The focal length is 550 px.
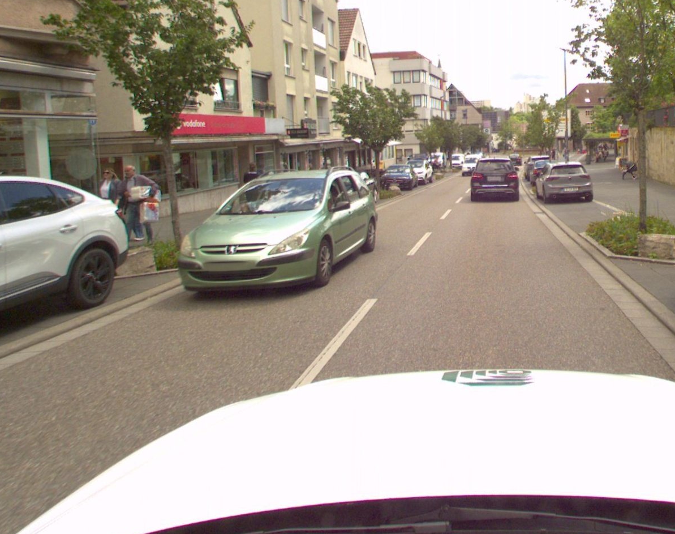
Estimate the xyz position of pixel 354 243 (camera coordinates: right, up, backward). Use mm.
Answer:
(324, 365, -8941)

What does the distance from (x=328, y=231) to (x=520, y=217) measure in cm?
864

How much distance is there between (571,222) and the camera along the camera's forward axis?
12376 millimetres

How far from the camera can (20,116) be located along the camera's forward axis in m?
12.3

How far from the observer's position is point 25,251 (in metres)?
6.47

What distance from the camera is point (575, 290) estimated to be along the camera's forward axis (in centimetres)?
610

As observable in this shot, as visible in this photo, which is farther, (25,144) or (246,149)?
(246,149)

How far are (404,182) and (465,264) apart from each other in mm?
22996

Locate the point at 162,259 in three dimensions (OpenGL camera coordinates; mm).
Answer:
(-2598, 190, -9758)

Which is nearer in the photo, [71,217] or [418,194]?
[71,217]

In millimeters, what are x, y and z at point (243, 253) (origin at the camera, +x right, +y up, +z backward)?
(-1083, 196, -7481)

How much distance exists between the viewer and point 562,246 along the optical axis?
30.0 ft

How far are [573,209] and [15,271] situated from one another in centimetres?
1348

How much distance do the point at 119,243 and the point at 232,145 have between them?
16.6 meters

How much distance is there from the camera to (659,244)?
7.20 meters

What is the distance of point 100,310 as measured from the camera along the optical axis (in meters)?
7.32

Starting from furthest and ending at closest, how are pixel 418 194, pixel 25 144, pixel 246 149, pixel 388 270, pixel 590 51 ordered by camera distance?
pixel 418 194 → pixel 246 149 → pixel 25 144 → pixel 590 51 → pixel 388 270

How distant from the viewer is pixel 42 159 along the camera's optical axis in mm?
13257

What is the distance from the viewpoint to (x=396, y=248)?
1005 cm

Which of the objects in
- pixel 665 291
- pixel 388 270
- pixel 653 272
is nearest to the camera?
pixel 665 291

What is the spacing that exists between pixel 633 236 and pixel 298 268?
532cm

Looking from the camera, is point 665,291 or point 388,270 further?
point 388,270

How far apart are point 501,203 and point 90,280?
15.1 meters
